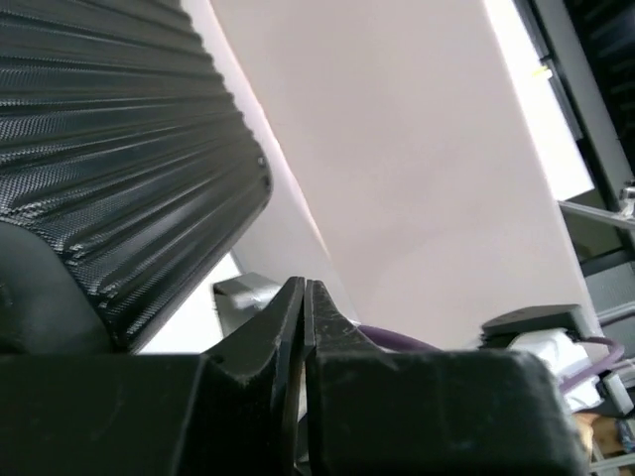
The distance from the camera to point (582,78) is 109.0 inches.
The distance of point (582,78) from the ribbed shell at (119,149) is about 135.7 inches.
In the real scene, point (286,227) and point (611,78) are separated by 120.3 inches, point to point.
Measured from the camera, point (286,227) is 31.0 inches away.
